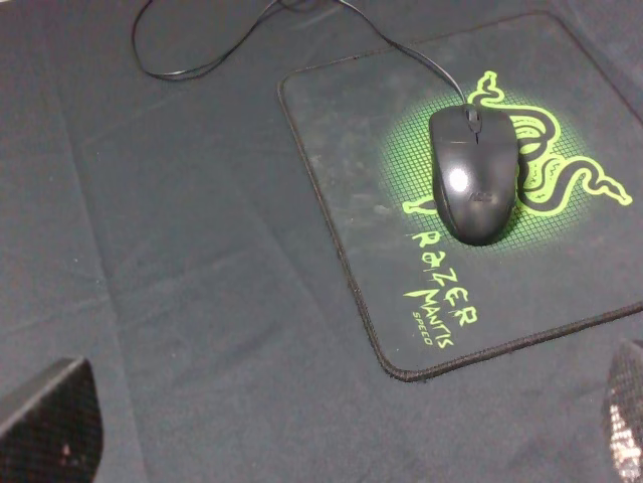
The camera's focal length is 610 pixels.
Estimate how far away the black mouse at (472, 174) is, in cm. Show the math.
True span ≈ 5.3 cm
Endpoints: (433, 177), (516, 172)
Span in pixels = √((516 - 433)² + (177 - 172)²) = 83 px
Distance = focal length × true span / span in pixels = 610 × 5.3 / 83 = 39.0 cm
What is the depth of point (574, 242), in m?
0.40
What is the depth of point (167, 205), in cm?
43.6
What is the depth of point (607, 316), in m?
0.37
